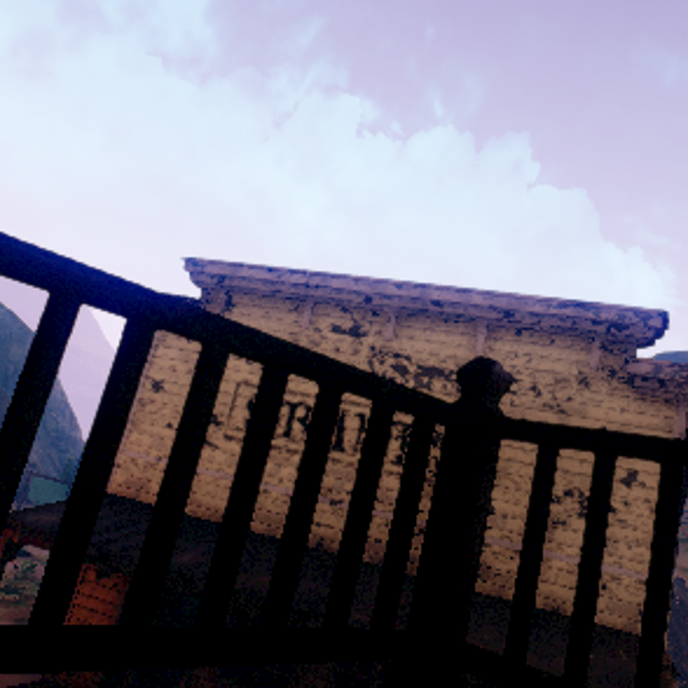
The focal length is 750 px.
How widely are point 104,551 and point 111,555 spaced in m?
0.21

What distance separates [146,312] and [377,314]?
11925 millimetres

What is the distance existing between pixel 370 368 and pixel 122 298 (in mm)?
11745

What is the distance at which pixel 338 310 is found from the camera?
13.9m

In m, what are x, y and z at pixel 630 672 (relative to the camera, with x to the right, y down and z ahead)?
(3.58, 4.02, 9.38)

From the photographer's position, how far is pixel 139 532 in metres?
12.8

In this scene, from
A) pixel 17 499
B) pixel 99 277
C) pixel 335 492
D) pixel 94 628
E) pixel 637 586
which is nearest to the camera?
pixel 99 277

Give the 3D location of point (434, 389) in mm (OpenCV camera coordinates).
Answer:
(1570, 729, 12745)

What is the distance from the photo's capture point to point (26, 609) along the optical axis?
23.1 metres

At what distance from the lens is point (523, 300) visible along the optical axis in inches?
478

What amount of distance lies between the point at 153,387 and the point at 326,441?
13.6 meters

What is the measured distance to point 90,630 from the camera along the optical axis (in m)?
1.68

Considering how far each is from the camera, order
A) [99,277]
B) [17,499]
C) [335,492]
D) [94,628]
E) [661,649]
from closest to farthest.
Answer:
[99,277] → [94,628] → [661,649] → [335,492] → [17,499]

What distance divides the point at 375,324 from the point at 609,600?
5.83m

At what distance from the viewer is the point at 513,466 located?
11.9 metres

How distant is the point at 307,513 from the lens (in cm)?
204

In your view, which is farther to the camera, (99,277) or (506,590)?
(506,590)

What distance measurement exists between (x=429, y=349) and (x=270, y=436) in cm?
1114

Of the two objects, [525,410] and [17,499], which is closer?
[525,410]

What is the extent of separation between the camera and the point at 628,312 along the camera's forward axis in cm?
1139

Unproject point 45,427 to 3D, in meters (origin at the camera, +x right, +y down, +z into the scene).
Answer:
(-23.15, 6.18, 62.22)

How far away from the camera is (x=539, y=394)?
12.0 metres

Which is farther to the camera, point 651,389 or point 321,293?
point 321,293
